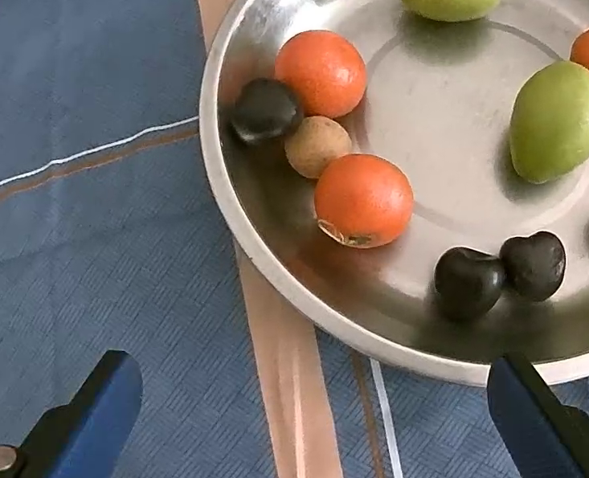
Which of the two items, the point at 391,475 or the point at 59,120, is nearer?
the point at 391,475

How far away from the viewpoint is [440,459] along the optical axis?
0.167m

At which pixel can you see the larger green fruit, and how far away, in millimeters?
[558,132], 167 millimeters

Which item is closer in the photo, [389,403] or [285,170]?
[389,403]

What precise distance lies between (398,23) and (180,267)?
0.156 m

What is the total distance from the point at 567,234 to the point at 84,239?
0.215 m

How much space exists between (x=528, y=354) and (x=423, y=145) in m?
0.099

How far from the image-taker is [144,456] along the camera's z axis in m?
0.185

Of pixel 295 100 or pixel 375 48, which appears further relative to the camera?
pixel 375 48

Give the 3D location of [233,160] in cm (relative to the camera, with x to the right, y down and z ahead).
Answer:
(-2.3, -3.0, 18.7)

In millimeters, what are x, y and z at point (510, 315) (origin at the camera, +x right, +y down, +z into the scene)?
(82, 29, 174)

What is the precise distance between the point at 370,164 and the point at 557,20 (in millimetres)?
143

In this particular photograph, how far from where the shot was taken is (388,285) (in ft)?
0.617

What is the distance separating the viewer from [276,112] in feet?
0.601

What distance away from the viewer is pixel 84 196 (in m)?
0.226

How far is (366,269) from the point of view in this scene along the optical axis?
190 mm

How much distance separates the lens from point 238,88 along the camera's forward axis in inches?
7.97

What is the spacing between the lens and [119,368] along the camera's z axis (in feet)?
0.318
